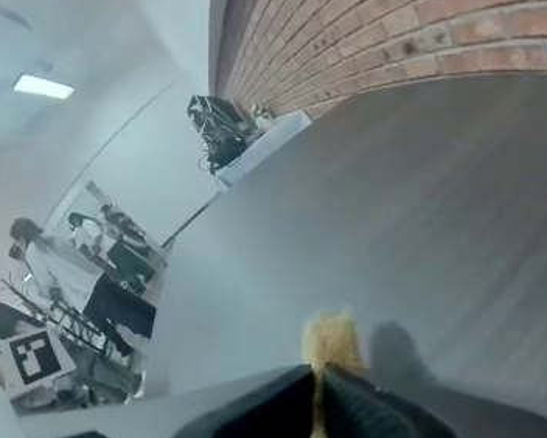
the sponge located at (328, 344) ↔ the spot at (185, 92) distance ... 414.3 cm
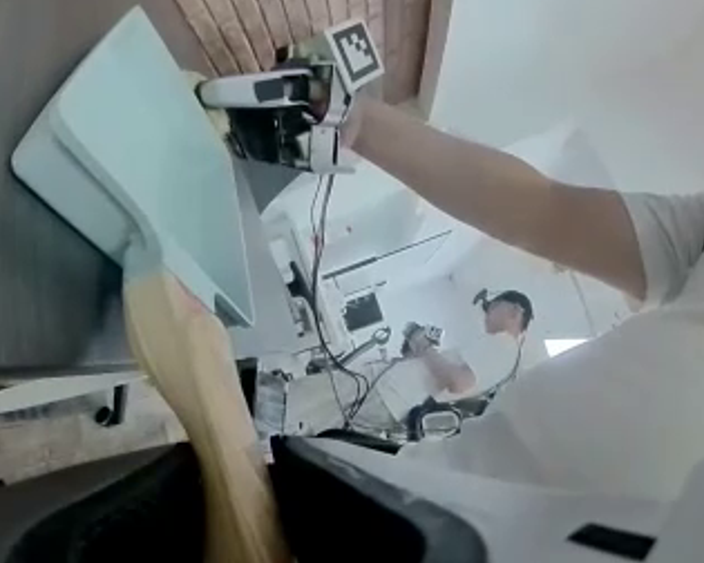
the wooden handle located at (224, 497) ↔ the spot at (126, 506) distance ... 3.3 cm
